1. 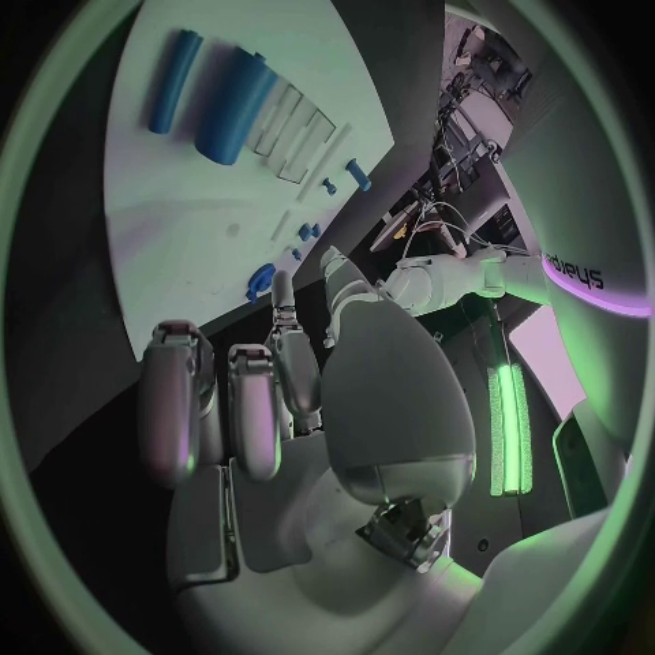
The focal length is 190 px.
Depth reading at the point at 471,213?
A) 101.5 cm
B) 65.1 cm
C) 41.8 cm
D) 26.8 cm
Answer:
A
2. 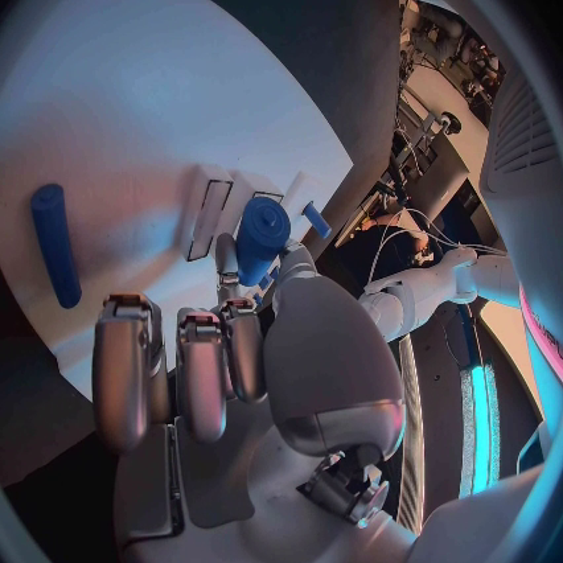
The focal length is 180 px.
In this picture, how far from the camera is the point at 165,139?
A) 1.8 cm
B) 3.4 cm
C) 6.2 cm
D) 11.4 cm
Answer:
C
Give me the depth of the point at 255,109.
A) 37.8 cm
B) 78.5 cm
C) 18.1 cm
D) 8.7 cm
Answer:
D
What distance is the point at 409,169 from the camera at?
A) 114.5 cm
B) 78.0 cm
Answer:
A
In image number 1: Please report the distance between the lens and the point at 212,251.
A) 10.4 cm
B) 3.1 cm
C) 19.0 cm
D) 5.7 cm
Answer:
C
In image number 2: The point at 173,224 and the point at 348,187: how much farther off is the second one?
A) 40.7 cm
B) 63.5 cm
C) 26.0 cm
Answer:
C
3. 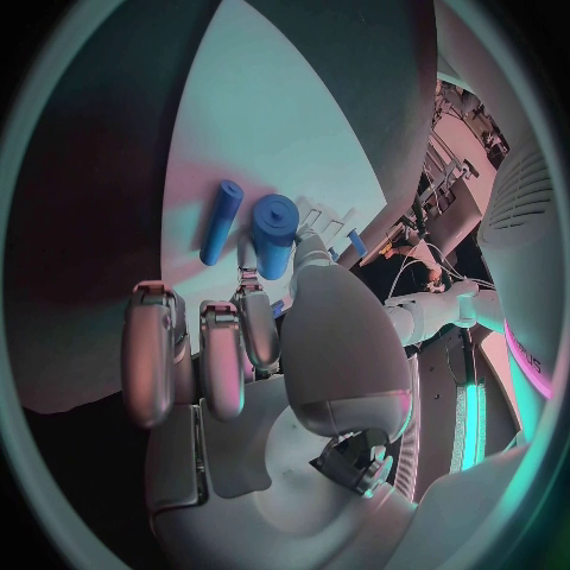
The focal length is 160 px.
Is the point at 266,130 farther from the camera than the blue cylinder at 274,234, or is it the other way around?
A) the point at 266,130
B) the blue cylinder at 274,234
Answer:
B
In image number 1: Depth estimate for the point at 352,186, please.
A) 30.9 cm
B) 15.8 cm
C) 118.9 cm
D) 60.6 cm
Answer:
A
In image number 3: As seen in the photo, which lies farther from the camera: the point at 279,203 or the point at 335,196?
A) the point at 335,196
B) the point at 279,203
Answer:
A
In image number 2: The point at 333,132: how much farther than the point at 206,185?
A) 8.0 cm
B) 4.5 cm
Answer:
A
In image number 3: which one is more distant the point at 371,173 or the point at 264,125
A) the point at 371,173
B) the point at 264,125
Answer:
A
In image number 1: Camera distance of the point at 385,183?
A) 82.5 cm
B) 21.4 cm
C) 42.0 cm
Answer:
C
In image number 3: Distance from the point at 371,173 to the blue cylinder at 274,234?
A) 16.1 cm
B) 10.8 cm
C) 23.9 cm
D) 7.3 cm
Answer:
A
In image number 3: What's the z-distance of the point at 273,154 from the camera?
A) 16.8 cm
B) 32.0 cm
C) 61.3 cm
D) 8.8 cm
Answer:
D
